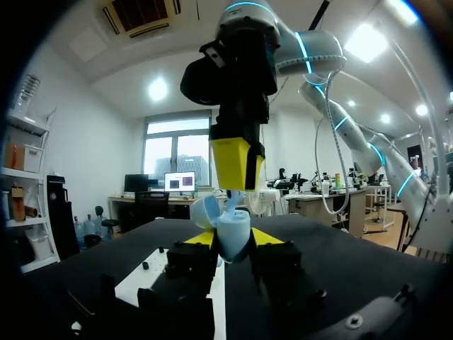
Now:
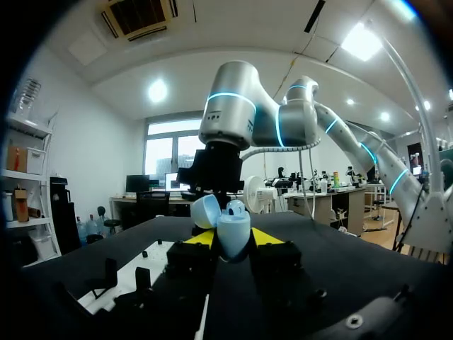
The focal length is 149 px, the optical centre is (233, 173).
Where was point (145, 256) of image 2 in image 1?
[146, 268]
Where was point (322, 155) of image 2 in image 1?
[322, 157]
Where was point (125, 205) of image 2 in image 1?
[123, 205]
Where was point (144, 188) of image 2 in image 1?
[143, 188]
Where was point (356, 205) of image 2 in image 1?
[357, 207]
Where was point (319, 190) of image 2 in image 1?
[320, 191]
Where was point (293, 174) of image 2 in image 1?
[294, 175]
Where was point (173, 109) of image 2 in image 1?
[174, 108]
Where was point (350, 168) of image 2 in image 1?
[351, 169]
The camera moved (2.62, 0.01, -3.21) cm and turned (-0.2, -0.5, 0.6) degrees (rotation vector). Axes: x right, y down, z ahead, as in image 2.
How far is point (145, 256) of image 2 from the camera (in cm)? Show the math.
In image 1: (146, 268)
Lens distortion: too large to triangulate
Estimated depth ≈ 22.4 cm
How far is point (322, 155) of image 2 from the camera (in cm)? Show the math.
In image 1: (322, 157)
Lens distortion: too large to triangulate
Estimated depth ≈ 280.1 cm
